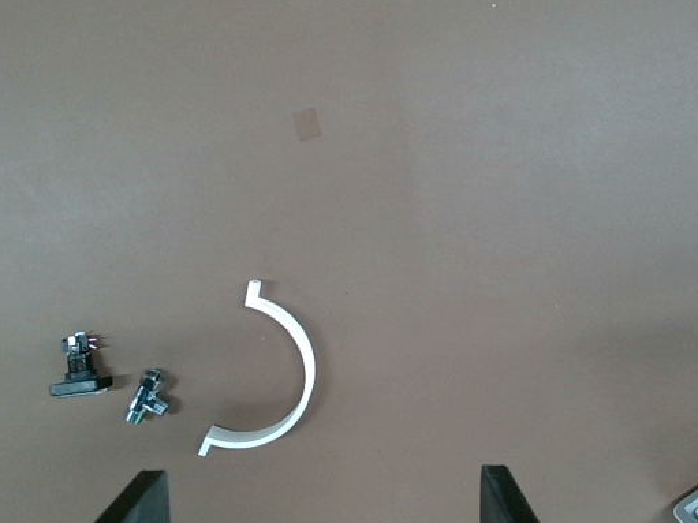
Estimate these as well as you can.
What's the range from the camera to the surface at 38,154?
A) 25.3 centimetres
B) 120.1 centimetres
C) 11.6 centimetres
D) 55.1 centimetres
D
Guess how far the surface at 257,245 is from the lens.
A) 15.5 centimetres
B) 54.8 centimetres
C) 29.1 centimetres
B
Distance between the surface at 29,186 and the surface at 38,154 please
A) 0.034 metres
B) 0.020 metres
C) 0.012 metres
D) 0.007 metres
A
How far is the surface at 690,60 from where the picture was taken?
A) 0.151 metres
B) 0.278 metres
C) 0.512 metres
C
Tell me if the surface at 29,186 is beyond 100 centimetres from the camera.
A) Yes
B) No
B
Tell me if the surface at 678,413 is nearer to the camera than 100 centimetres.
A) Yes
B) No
A
